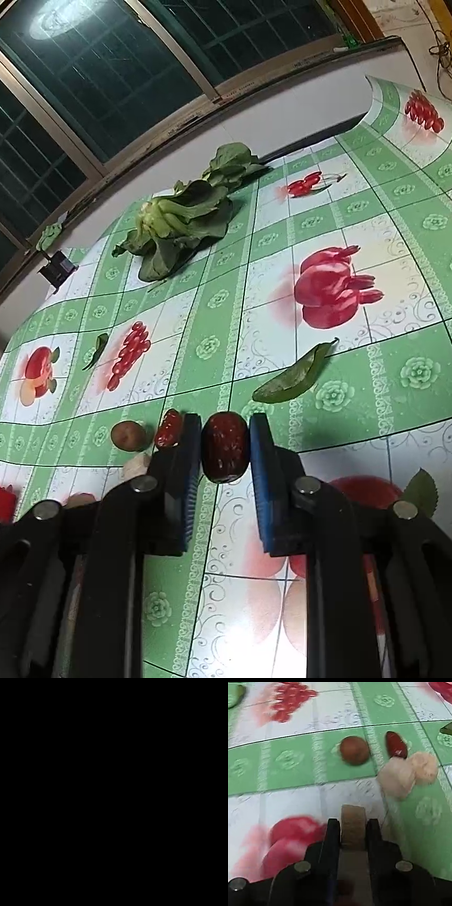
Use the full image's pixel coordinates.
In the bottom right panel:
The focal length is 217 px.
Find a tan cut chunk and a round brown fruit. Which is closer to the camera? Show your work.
Tan cut chunk: at (353, 825), depth ≈ 11.4 cm
Round brown fruit: at (354, 750), depth ≈ 16.6 cm
Comparison: 11.4 < 16.6
Answer: tan cut chunk
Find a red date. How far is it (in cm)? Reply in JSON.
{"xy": [396, 745], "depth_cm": 17.9}
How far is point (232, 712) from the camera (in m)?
0.230
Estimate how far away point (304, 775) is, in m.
0.175
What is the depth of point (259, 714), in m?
0.223
